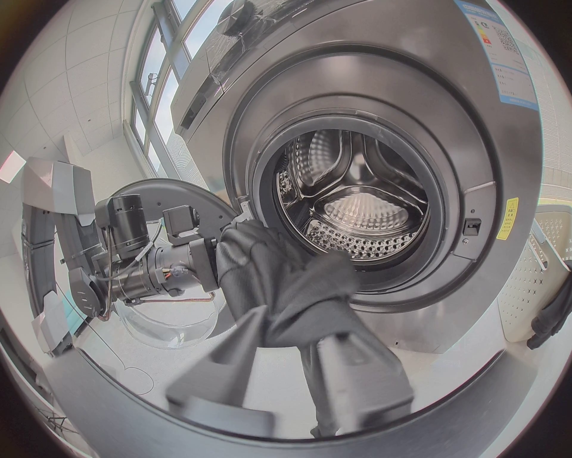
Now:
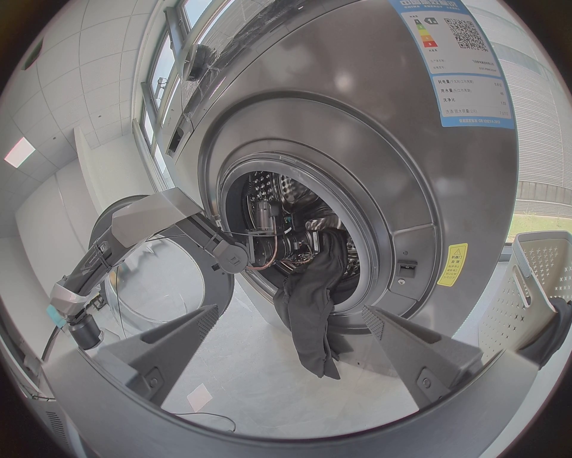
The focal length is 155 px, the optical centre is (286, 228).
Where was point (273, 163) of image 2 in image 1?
[345, 120]
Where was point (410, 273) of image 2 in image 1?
[474, 231]
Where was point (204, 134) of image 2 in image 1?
[240, 95]
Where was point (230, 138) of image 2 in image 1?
[278, 96]
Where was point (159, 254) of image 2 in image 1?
hidden
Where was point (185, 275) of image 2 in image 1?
hidden
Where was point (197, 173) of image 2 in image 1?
[222, 146]
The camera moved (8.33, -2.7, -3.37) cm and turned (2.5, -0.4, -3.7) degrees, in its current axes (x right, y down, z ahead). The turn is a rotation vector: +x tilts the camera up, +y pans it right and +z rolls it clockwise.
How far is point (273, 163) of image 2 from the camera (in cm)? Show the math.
Same point in image 1: (345, 120)
Lens distortion: too large to triangulate
Depth ≈ 17.6 cm
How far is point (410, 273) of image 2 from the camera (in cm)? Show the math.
Same point in image 1: (474, 231)
Lens distortion: too large to triangulate
Depth ≈ 14.1 cm
